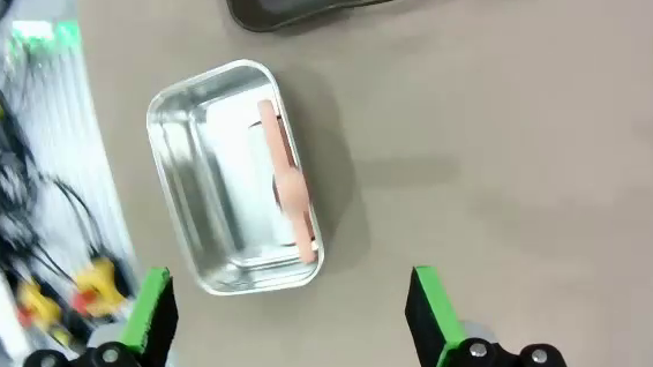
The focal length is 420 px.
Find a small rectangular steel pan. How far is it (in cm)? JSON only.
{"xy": [232, 177], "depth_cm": 40.0}
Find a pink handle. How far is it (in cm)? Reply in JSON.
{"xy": [290, 184], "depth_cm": 31.5}
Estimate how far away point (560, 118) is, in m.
0.30
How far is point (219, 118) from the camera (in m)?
0.39
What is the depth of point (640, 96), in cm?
26.7
